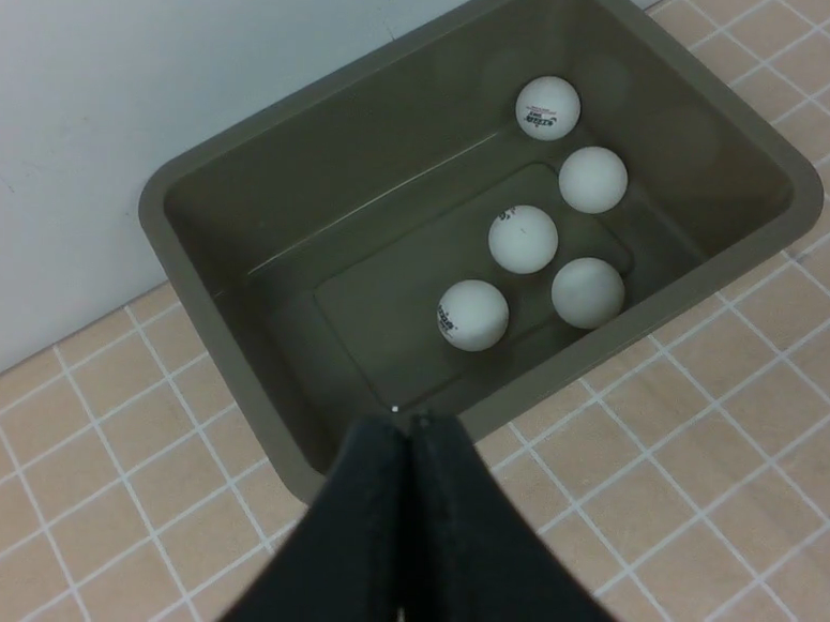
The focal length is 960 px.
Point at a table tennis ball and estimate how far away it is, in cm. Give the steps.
Pixel: (473, 309)
Opposite edges: (447, 290), (497, 340)
Apparent span = sqrt((497 - 447)**2 + (340 - 290)**2) = 71 px
Real span ~ 3.9 cm
Distance = focal length * real span / apparent span = 960 * 3.9 / 71 = 52.7 cm
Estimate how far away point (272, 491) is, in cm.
52.8
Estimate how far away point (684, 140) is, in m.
0.55
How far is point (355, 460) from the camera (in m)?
0.10
